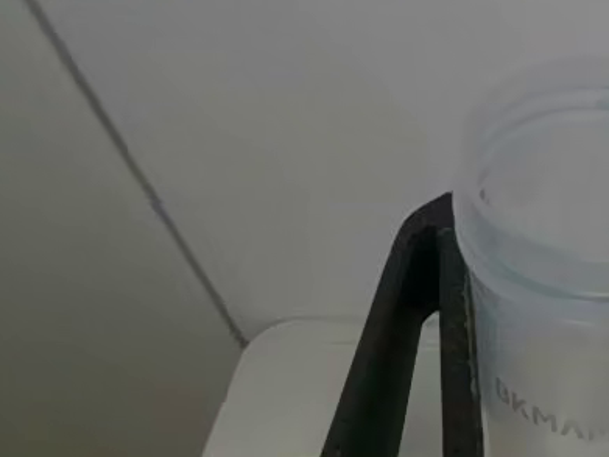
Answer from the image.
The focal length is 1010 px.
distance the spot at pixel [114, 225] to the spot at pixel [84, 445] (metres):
0.37
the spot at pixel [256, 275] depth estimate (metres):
0.56
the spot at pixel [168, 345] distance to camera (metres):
0.67
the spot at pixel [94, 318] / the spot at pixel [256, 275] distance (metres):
0.16
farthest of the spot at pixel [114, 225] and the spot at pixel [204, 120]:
spot at pixel [114, 225]
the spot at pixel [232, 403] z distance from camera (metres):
0.57
